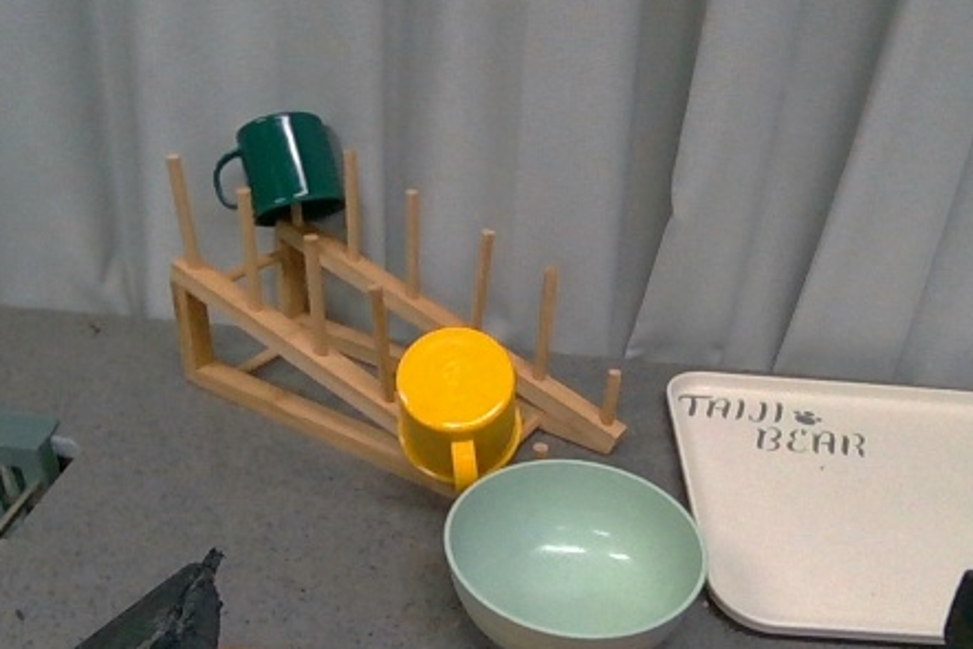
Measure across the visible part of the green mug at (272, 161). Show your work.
Physical size ≈ 7.2 cm
Edges: (264, 118), (283, 215)
Apparent size = √((283 − 264)² + (215 − 118)²) = 99 px
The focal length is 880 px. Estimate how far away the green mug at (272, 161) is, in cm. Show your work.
Depth = focal length × physical size / apparent size = 880 × 7.2 / 99 = 64.0 cm
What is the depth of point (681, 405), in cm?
69.0
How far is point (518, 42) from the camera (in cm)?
62.2
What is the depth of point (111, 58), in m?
0.664
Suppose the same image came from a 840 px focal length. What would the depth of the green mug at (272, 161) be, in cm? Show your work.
Depth = focal length × physical size / apparent size = 840 × 7.2 / 99 = 61.1 cm
